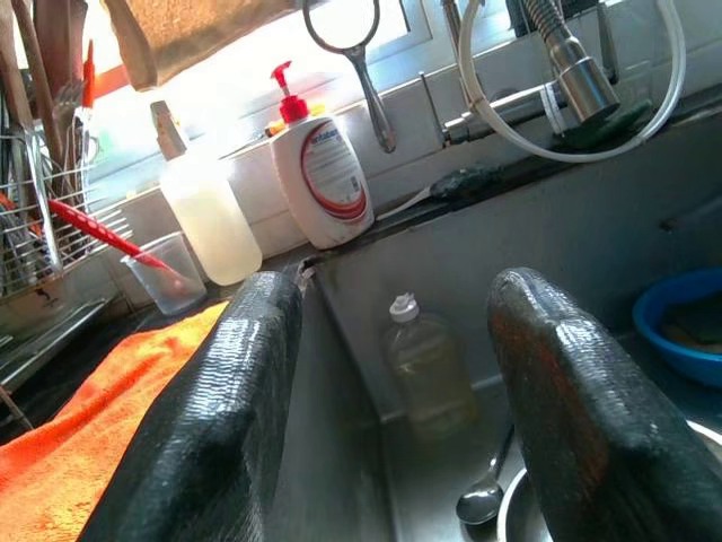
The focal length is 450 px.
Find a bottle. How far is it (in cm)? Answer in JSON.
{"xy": [426, 368], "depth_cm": 46.9}
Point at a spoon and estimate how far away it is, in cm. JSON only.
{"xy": [484, 492], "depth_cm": 40.0}
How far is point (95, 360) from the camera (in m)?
0.434
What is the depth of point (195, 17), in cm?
46.3
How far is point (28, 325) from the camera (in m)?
0.451
